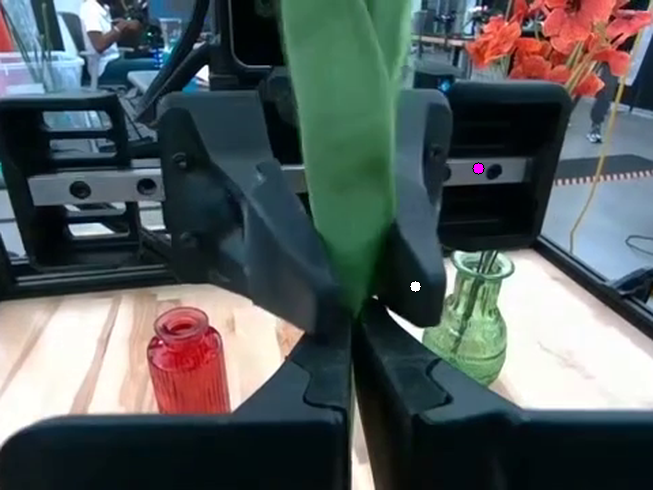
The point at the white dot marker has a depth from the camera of 10 centimeters.
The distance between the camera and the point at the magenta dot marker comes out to 17 centimeters.
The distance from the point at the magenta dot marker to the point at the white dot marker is 8 centimeters.
